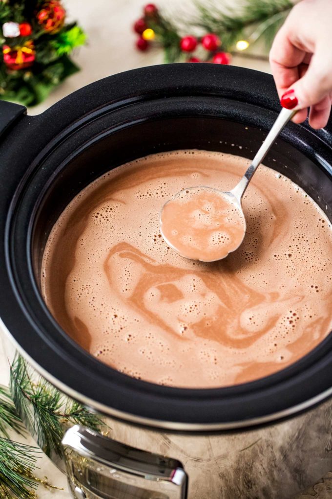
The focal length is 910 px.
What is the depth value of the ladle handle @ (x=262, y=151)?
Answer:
Approx. 29.1in
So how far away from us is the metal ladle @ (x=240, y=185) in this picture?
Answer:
Approx. 30.1in
